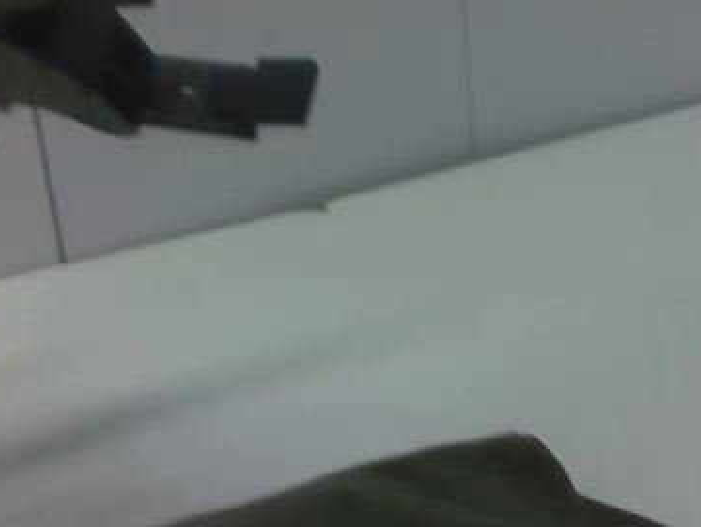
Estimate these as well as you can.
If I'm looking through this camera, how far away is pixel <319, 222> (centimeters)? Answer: Roughly 91 centimeters from the viewpoint.
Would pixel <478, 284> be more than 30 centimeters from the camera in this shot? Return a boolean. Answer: true
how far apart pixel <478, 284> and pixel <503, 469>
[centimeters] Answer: Around 27 centimeters.
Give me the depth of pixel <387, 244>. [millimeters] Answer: Depth: 825 millimeters.
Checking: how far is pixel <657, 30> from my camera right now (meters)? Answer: Depth: 1.17 meters.
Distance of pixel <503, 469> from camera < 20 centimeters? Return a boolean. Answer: false
